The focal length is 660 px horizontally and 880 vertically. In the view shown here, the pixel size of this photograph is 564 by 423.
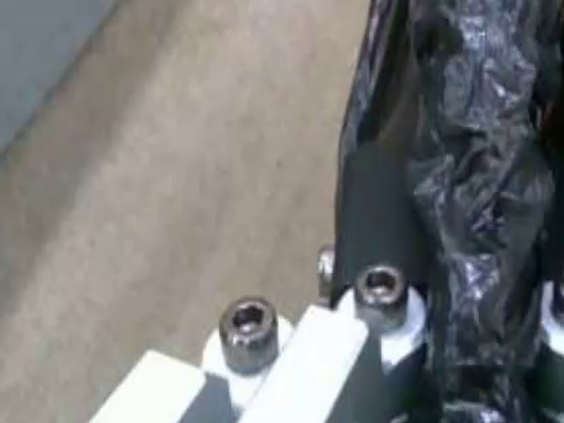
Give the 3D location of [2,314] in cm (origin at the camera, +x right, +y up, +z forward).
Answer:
(-18.7, -5.0, 49.5)

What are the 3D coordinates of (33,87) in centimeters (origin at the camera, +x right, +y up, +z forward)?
(-18.2, 7.1, 52.4)

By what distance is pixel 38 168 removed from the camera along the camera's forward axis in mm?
527

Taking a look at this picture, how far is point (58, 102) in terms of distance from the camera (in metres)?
0.543

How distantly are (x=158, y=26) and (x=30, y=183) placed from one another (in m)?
0.131

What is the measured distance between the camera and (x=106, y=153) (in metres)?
0.522

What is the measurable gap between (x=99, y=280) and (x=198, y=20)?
0.173 metres

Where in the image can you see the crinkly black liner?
(490, 75)

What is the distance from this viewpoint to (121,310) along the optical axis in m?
0.481

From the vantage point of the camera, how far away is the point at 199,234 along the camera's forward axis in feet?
1.608

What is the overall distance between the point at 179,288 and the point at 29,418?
110 mm

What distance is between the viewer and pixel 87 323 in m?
0.483

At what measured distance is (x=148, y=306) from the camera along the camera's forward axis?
48.0 centimetres

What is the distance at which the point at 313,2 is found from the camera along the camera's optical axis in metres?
0.541
